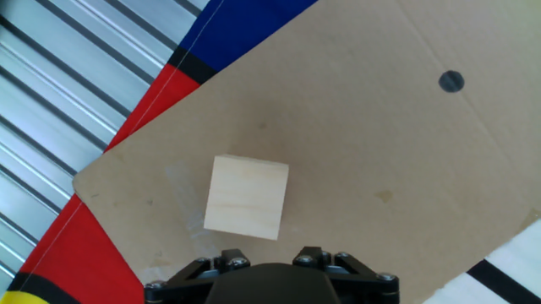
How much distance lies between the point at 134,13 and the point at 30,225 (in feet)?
0.756

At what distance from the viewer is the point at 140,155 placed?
36.5 centimetres

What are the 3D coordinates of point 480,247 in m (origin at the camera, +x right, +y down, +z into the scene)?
(0.197, 0.085, 0.365)

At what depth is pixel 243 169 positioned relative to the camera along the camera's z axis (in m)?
0.306

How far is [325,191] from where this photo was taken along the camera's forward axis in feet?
1.192

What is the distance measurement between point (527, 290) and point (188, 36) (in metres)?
0.407

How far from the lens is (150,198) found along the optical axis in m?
0.368

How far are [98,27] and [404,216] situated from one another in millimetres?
342

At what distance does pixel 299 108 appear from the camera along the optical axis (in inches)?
14.11

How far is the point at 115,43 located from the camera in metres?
0.365

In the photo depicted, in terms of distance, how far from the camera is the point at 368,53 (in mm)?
354

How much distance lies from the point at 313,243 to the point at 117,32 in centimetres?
27.4

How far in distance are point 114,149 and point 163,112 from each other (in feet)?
0.192

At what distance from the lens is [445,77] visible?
35.5cm

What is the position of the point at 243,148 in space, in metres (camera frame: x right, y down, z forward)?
(-0.028, -0.009, 0.362)

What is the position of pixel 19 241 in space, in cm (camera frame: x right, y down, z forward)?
(-25.1, 8.3, 37.7)

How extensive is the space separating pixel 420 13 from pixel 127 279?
37.5 centimetres

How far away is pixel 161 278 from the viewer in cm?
37.2
